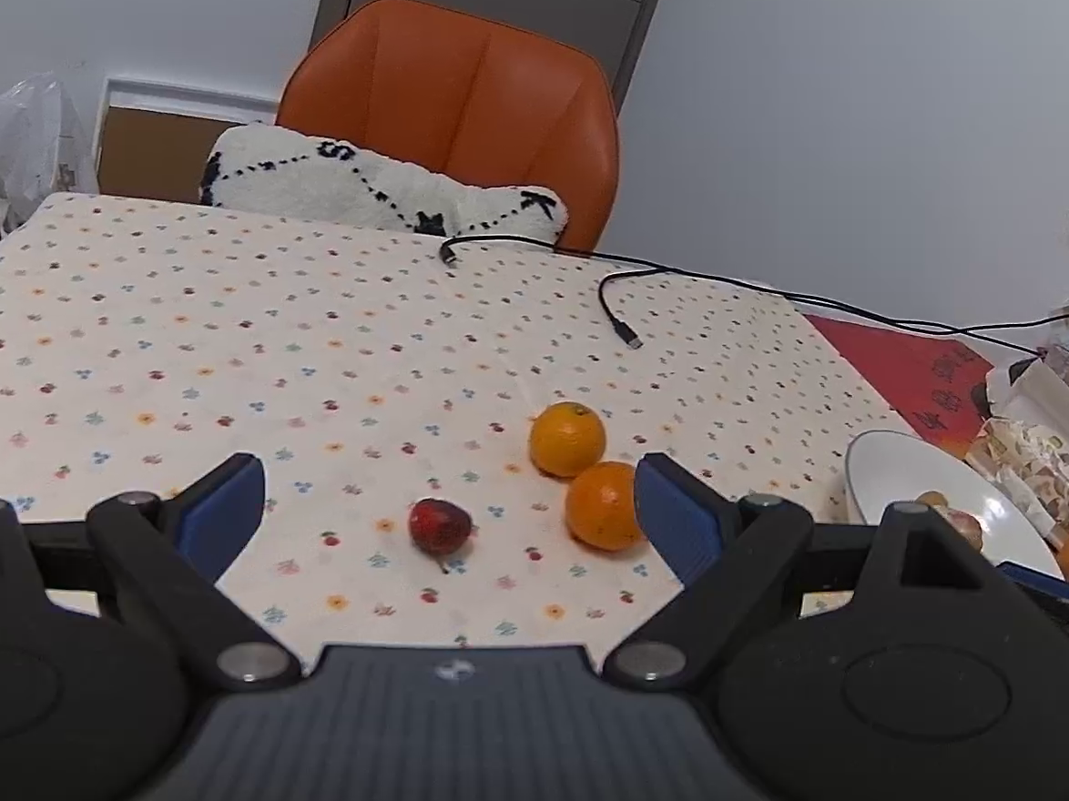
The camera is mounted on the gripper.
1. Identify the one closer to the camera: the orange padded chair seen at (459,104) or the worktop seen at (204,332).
The worktop is closest.
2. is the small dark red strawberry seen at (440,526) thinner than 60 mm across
yes
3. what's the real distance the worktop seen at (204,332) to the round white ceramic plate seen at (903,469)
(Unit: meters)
I'd say 0.465 m.
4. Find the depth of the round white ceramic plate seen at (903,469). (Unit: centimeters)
Somewhere near 38.9 cm.
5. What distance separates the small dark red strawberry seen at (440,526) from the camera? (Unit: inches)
Its depth is about 10.3 in.
